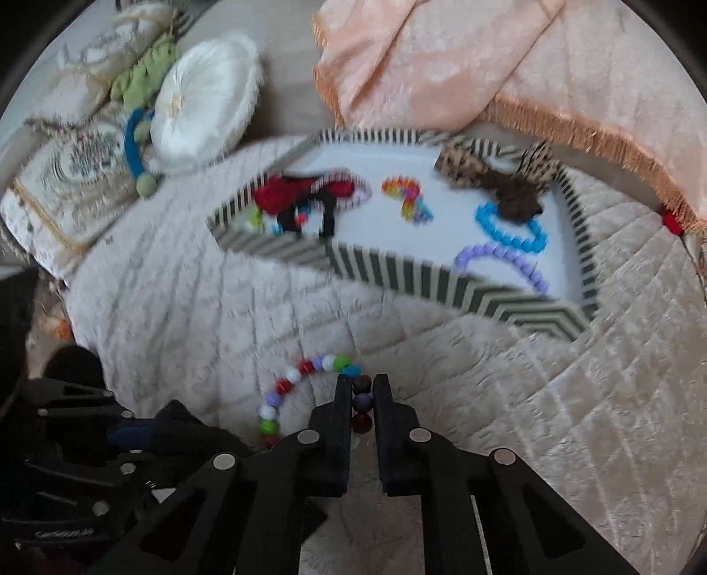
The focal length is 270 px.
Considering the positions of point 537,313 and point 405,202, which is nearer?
point 537,313

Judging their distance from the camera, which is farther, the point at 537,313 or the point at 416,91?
the point at 416,91

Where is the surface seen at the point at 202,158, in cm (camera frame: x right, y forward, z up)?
(-33.2, 44.9, 33.5)

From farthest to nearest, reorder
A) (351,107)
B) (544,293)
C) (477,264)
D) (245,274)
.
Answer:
(351,107)
(245,274)
(477,264)
(544,293)

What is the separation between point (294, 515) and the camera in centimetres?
5.1

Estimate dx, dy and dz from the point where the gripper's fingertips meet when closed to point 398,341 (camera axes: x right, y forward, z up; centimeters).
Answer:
(2.5, 3.8, 2.0)

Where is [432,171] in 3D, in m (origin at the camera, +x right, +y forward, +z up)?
(0.089, 0.276, 0.164)

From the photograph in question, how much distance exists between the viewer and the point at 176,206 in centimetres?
38.0

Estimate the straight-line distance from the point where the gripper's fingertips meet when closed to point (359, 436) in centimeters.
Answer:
2.8

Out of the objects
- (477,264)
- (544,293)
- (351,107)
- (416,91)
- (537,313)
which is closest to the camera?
(537,313)

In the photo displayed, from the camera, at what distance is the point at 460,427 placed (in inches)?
5.09

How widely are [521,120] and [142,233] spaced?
62.3 centimetres

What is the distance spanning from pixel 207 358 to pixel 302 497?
154 millimetres

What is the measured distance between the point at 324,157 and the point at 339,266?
0.805ft

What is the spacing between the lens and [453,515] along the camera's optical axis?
46 mm

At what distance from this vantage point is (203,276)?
238 millimetres

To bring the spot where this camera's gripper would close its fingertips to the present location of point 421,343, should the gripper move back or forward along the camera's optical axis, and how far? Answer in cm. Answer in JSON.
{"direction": "forward", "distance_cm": 3.4}

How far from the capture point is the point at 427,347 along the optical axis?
0.530 ft

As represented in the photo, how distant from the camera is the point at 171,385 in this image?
0.561 feet

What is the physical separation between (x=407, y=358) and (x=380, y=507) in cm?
8.7

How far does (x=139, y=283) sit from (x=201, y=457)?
0.898ft

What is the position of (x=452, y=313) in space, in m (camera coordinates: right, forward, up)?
(0.064, 0.173, 0.000)

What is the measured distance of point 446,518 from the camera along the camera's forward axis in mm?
46

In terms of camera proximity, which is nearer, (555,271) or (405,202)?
(555,271)

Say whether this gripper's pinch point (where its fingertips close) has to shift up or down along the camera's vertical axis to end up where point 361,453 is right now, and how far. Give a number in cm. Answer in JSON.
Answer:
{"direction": "down", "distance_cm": 3.6}

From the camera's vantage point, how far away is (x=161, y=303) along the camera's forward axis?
228 mm

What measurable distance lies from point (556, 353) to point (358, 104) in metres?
0.469
